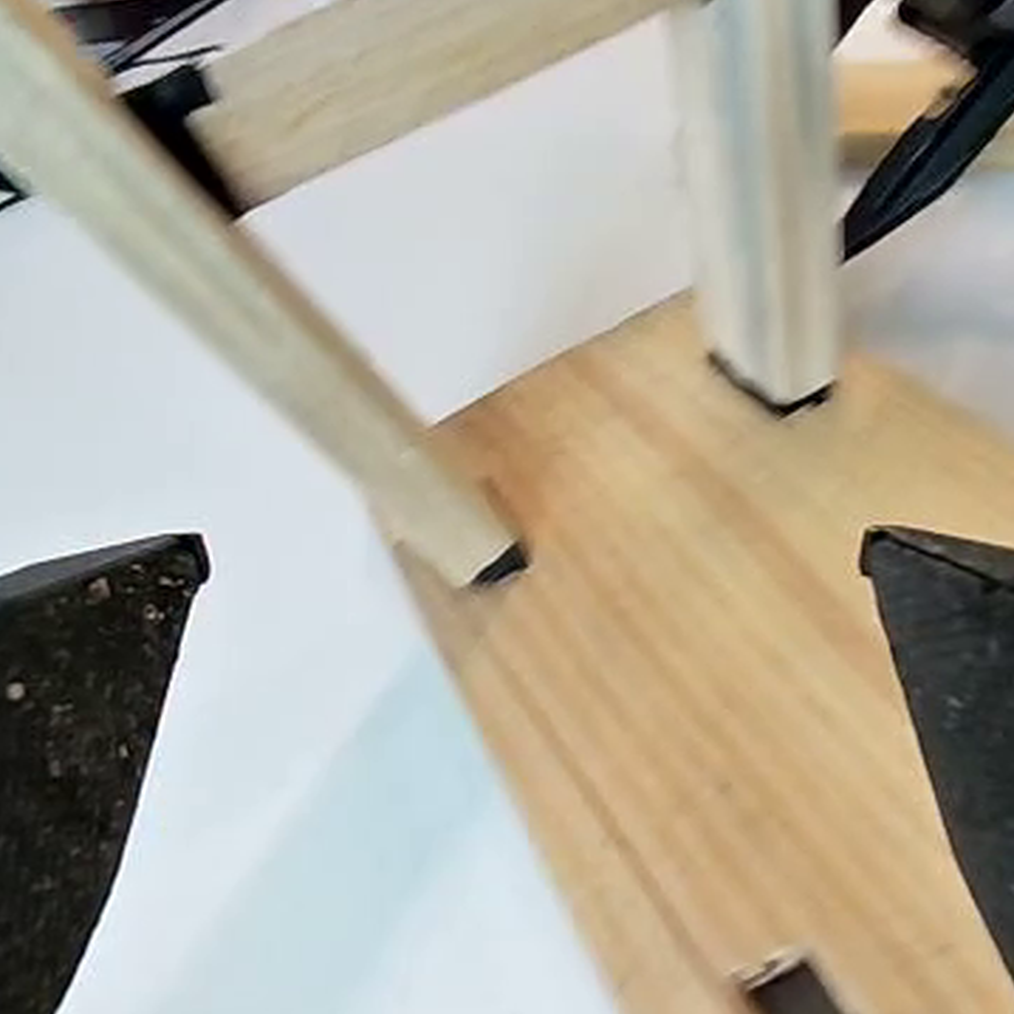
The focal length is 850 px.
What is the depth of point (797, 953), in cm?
15.7
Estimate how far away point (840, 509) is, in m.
0.218
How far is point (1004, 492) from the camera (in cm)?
20.9
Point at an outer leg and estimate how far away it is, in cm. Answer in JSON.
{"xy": [755, 74], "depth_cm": 19.1}
